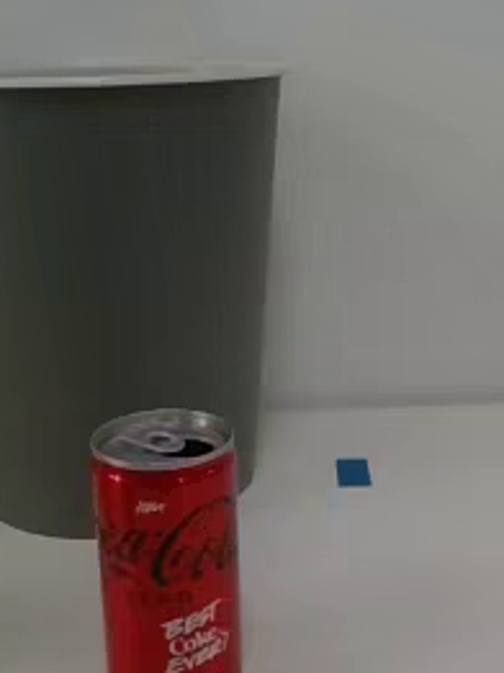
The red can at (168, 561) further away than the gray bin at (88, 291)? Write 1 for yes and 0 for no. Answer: 0
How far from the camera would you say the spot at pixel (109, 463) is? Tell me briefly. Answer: Roughly 359 mm from the viewpoint.
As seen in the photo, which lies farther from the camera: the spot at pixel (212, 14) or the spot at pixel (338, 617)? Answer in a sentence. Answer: My answer is the spot at pixel (212, 14).
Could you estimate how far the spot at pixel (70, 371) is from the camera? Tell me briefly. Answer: 492 mm.
